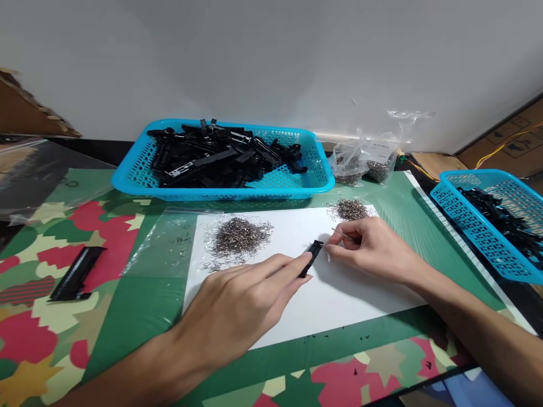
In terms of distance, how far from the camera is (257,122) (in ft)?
1.159

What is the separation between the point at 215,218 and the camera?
0.290 metres

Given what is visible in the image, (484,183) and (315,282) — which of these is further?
(484,183)

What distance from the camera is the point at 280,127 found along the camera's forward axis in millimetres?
359

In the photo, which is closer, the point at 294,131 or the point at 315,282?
the point at 315,282

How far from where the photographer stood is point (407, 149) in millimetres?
423

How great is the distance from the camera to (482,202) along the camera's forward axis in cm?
30.4

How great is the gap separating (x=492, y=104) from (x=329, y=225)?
1.761 ft

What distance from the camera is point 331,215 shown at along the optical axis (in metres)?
0.298

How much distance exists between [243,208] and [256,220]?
0.119 ft

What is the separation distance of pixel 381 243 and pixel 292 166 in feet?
0.825

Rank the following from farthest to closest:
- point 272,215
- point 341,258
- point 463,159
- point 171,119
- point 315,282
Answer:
1. point 463,159
2. point 171,119
3. point 272,215
4. point 315,282
5. point 341,258

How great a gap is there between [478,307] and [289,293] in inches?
7.64

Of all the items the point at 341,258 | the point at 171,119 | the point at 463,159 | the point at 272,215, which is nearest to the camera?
the point at 341,258

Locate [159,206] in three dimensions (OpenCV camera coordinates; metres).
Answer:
(-0.154, 0.006, 0.302)

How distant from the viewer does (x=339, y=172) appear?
0.339 m

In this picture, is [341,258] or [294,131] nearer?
[341,258]

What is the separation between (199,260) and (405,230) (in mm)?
326

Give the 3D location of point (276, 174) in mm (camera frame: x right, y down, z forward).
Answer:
(12, -75, 355)

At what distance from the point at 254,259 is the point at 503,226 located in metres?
0.423

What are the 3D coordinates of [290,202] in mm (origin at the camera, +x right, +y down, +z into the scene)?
(34, -3, 313)

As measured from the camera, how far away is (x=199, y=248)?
0.262 meters

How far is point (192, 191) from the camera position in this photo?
287 mm
